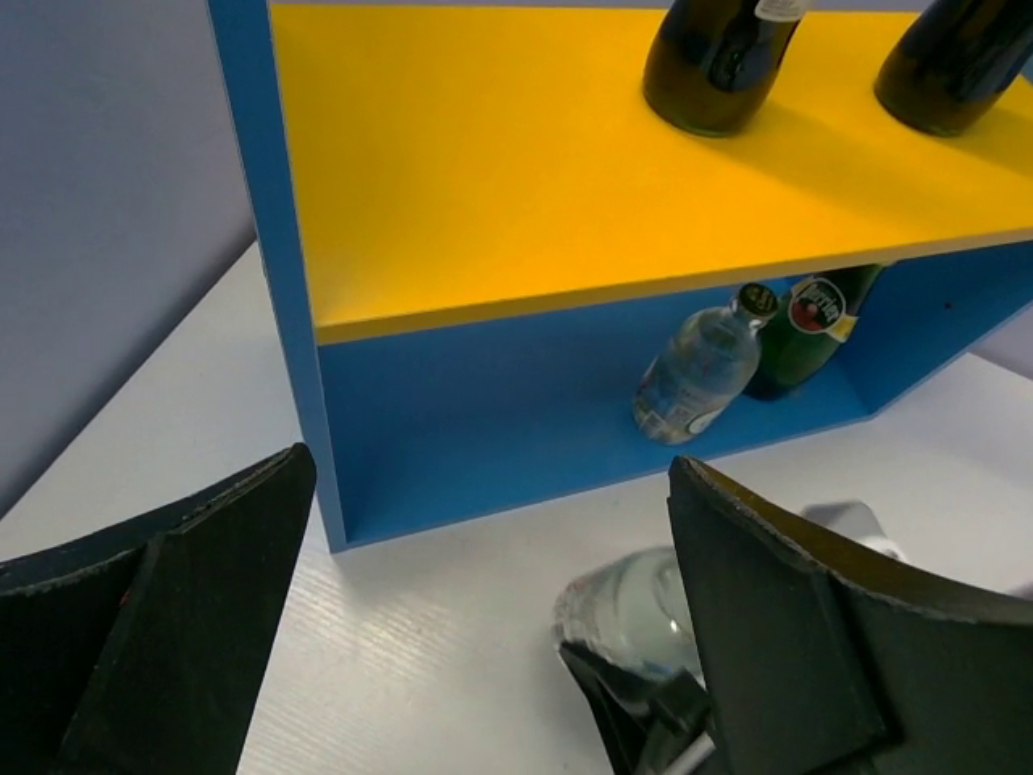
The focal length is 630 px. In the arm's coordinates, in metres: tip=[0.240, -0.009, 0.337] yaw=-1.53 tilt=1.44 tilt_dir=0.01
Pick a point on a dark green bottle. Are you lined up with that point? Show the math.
Dark green bottle: pixel (815, 318)
Spot straight below the gripper: (401, 669)
Gap right in the picture ≈ 0.284 m
Gap up in the picture ≈ 0.246 m
Picture right, in the arm's axes = (cos(yaw), sin(yaw)) = (cos(-1.53), sin(-1.53)) = (0.041, -0.999)
Picture up, in the arm's axes = (-sin(yaw), cos(yaw)) = (0.999, 0.041)
Move = gap right × picture right + gap up × picture up = 0.284 × (0.041, -0.999) + 0.246 × (0.999, 0.041) = (0.257, -0.274) m
Target = tip + move = (0.240, -0.009) + (0.257, -0.274) = (0.497, -0.283) m
Distance to move = √(0.257² + (-0.274)²) = 0.376 m
Lined up (within 0.02 m)? 0.376 ≥ 0.02, so no
